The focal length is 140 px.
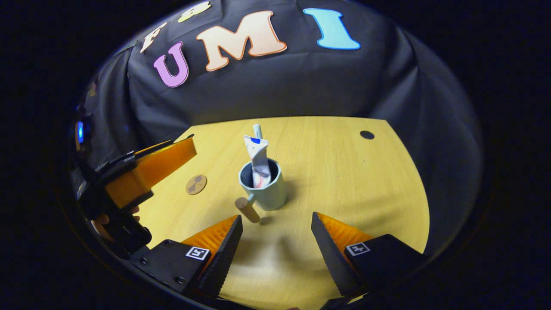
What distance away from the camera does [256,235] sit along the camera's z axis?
0.782ft

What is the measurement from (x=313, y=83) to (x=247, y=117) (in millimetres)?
353

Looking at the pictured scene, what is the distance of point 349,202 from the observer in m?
0.255

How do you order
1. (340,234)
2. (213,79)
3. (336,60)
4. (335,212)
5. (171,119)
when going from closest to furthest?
(340,234) → (335,212) → (336,60) → (213,79) → (171,119)

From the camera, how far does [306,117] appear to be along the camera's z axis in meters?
0.568

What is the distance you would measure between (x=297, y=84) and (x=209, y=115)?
0.483m

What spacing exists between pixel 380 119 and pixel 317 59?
1.315ft

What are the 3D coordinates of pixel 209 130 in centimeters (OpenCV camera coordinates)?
(-35.5, -17.0, 65.8)

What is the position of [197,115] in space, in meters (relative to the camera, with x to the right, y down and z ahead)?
(-0.432, -0.268, 0.638)

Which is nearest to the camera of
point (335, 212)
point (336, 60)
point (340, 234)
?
point (340, 234)

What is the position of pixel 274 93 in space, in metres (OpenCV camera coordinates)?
(-0.008, -0.310, 0.519)

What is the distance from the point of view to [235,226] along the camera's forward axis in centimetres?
11.8

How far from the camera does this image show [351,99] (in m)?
0.457

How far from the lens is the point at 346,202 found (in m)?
0.258

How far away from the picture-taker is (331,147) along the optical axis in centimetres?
39.8

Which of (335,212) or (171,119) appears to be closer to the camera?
(335,212)

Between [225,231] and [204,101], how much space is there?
2.307ft

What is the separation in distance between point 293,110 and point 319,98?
0.129 metres

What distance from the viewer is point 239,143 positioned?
50.3 centimetres

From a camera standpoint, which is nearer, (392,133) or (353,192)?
(353,192)

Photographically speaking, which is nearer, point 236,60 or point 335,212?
point 335,212

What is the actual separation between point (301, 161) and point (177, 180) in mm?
438

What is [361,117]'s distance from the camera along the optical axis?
0.506 meters
